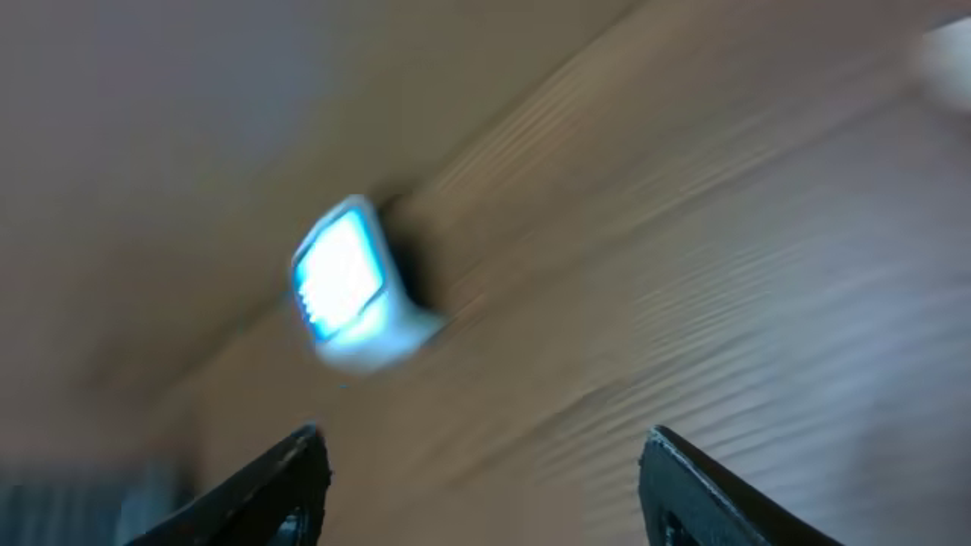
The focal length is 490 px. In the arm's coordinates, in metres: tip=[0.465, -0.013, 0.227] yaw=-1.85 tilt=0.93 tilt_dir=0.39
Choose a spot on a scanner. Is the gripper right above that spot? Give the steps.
Scanner: at (352, 288)
Spot straight below the gripper: (753, 419)
Gap right in the image ≈ -0.282 m
Gap up in the image ≈ 0.099 m
Image right, in the arm's axes = (cos(yaw), sin(yaw)) = (cos(-1.85), sin(-1.85)) = (-0.276, -0.961)
Image up, in the arm's axes = (-sin(yaw), cos(yaw)) = (0.961, -0.276)
Move = gap right × image right + gap up × image up = -0.282 × (-0.276, -0.961) + 0.099 × (0.961, -0.276) = (0.173, 0.244) m
New position = tip + move = (0.465, -0.013) + (0.173, 0.244) = (0.638, 0.231) m
Distance to move = √(0.173² + 0.244²) = 0.299 m
Lined up (within 0.02 m)? 0.299 ≥ 0.02, so no
